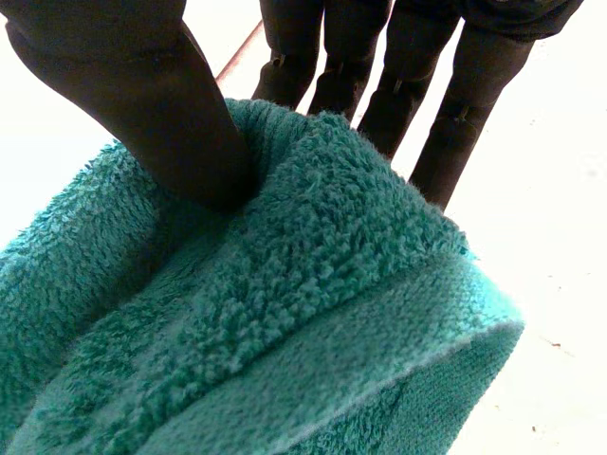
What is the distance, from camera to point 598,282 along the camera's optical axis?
1.762 ft

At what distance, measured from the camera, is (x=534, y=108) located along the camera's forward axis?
0.643 m

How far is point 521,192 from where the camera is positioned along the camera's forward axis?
0.609 metres

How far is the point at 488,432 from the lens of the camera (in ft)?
1.726

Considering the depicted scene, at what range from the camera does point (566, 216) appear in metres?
0.578

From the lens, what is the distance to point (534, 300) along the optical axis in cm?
55.8

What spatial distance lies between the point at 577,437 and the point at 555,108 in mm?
506

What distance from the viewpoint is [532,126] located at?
2.083 feet

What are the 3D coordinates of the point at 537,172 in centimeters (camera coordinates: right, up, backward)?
(39.1, 8.5, -61.1)

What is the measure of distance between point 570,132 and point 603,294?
0.267 metres

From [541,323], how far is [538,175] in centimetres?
23.8

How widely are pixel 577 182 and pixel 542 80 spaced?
20.1 centimetres

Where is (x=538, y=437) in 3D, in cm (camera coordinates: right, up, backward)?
(32.5, -29.1, -50.5)

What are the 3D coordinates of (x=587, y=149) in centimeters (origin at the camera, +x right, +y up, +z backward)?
(46.4, 12.1, -59.8)

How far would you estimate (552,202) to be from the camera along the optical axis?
591 millimetres

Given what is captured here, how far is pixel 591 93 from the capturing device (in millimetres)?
624
